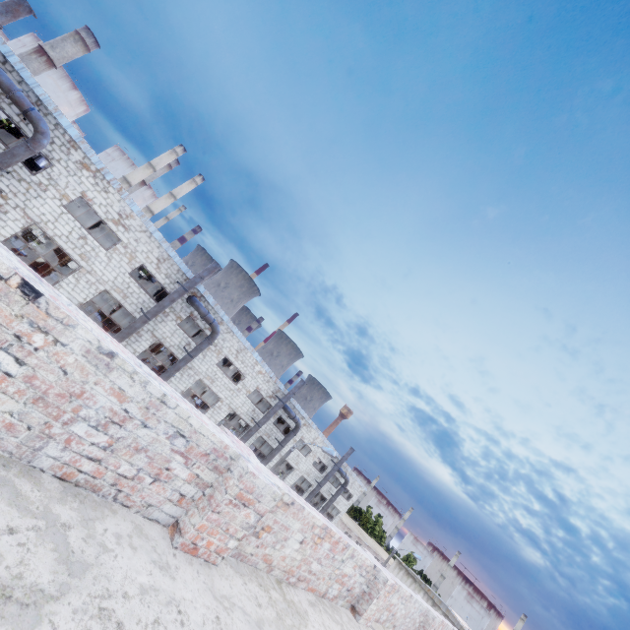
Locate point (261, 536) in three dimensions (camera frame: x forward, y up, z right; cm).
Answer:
(339, -239, -58)

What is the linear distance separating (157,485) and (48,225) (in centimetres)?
1957

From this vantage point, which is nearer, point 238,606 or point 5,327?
point 5,327

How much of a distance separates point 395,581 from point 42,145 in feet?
68.3

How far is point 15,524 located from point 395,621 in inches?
329

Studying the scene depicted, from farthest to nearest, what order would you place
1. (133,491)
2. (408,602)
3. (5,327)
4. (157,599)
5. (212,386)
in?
(212,386) > (408,602) > (133,491) > (157,599) > (5,327)

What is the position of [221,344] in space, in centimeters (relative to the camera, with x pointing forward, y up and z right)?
(2405, -222, -710)

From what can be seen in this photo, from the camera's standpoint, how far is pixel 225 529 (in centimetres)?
277

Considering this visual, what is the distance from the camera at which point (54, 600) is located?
4.77 ft

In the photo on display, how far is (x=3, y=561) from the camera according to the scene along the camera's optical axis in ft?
4.59

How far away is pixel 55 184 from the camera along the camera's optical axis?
52.4 feet

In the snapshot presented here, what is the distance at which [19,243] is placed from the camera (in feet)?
130

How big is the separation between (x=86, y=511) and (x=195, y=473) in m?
0.78

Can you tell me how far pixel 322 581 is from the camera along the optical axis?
445 centimetres

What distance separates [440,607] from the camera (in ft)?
146

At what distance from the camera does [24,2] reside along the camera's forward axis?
12.8 m

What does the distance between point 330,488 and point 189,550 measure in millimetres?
40672

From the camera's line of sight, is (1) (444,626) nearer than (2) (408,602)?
No

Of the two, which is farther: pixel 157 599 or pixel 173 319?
pixel 173 319

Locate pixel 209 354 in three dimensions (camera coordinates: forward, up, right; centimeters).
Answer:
(2370, -300, -796)

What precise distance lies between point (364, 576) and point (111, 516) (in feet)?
15.6

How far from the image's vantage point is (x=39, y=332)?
1756mm

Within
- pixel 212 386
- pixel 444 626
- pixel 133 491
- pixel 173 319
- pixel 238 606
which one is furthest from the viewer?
pixel 212 386
